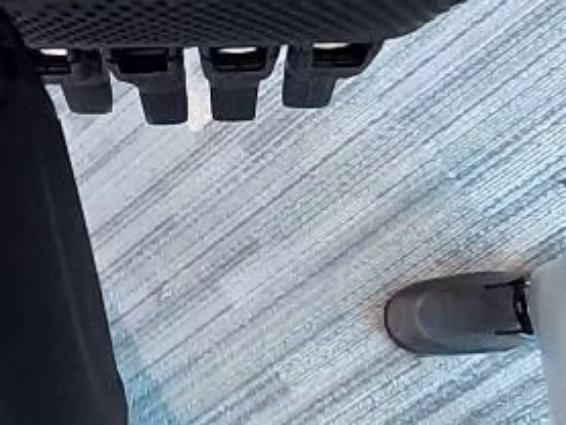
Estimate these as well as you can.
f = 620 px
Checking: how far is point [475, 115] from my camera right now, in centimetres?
Somewhere near 59.8 centimetres.
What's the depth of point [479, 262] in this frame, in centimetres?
Maybe 58.0 centimetres.
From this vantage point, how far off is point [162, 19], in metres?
I'd estimate 0.067 metres.
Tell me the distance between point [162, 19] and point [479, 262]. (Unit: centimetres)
Somewhere around 54.7 centimetres.
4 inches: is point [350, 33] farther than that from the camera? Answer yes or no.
No
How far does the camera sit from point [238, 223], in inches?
About 24.6 inches from the camera.
